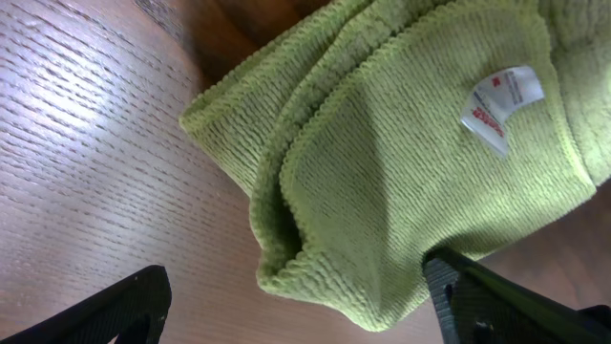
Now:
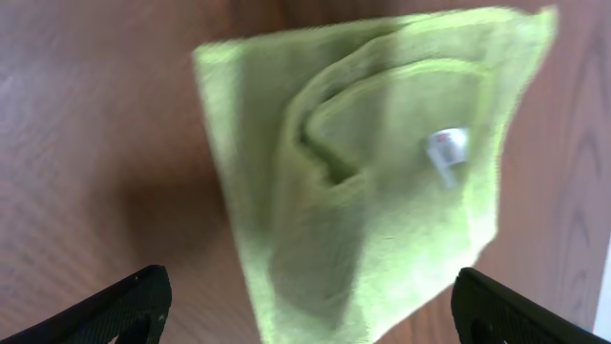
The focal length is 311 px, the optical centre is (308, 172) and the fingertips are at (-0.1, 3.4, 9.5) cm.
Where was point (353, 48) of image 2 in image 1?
[332, 38]
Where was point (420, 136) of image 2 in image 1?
[450, 103]
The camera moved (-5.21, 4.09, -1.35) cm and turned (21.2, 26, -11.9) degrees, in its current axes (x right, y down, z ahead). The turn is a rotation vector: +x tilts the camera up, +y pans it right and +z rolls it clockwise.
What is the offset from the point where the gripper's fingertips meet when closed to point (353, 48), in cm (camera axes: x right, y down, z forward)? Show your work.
Same point in image 1: (332, 38)
Lens distortion: small
With the camera's turn undone = (332, 38) rotated by (-21.2, -26, 11.9) degrees = (204, 151)
Shift in x = 204 - 353 = -149 px
Pixels from centre = 204 - 308 = -104 px
Depth = (focal length · move right - pixels from centre · move ahead) / shift = (311 · (-5.21) - (-104) · (-1.35)) / (-149) = (-1620.31 - 140.4) / (-149) = -1760.71 / (-149) = 11.8 cm
Right of the camera = (x - centre x) · depth / focal length = (353 - 308) · 11.8 / 311 = 1.7 cm
Down from the camera = (y - centre y) · depth / focal length = (48 - 172) · 11.8 / 311 = -4.7 cm
From the fingertips = (right, down, depth) - fingertips = (1.7, -4.7, 11.8) - (-0.1, 3.4, 9.5) = (1.8, -8.1, 2.3) cm
Between the fingers? no
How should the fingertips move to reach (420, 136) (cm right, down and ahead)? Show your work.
Same point in image 1: (450, 103)
Lens distortion: small
With the camera's turn undone = (450, 103) rotated by (-21.2, -26, 11.9) degrees = (298, 236)
Shift in x = 298 - 420 = -122 px
Pixels from centre = 298 - 308 = -10 px
Depth = (focal length · move right - pixels from centre · move ahead) / shift = (311 · (-5.21) - (-10) · (-1.35)) / (-122) = (-1620.31 - 13.5) / (-122) = -1633.81 / (-122) = 13.4 cm
Right of the camera = (x - centre x) · depth / focal length = (420 - 308) · 13.4 / 311 = 4.8 cm
Down from the camera = (y - centre y) · depth / focal length = (136 - 172) · 13.4 / 311 = -1.6 cm
From the fingertips = (right, down, depth) - fingertips = (4.8, -1.6, 13.4) - (-0.1, 3.4, 9.5) = (4.9, -5.0, 3.9) cm
Between the fingers? no
